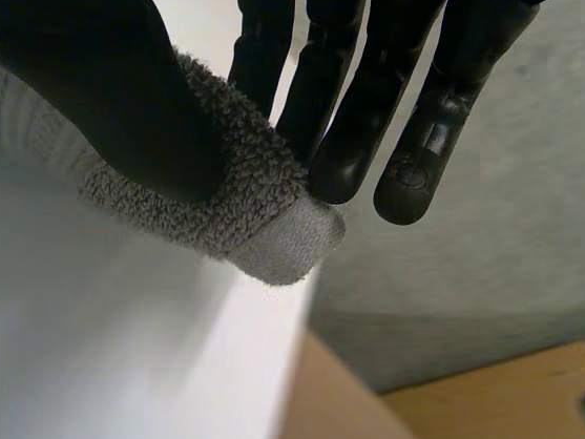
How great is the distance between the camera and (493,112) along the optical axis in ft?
1.97

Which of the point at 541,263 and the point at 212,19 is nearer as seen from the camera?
the point at 212,19

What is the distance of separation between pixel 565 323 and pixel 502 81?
528 mm

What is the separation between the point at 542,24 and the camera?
0.53 m

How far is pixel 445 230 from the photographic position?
0.74 metres

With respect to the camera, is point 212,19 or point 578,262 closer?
point 212,19

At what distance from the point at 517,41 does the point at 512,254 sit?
37.1cm

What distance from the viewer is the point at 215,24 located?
48.6 cm

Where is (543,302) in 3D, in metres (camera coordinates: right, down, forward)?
(0.477, 0.159, 0.804)

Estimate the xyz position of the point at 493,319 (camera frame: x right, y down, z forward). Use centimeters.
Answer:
(40.6, 20.3, 85.6)

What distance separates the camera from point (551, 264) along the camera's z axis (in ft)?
2.45

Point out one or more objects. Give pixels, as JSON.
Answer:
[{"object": "towel", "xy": [248, 189]}, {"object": "smooth hem", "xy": [294, 242]}]

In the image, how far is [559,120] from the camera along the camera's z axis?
593mm

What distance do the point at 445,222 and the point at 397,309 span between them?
9.78 inches

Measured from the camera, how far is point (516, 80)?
22.43 inches

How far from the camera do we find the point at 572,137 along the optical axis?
604 millimetres

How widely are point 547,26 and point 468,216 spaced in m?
0.30
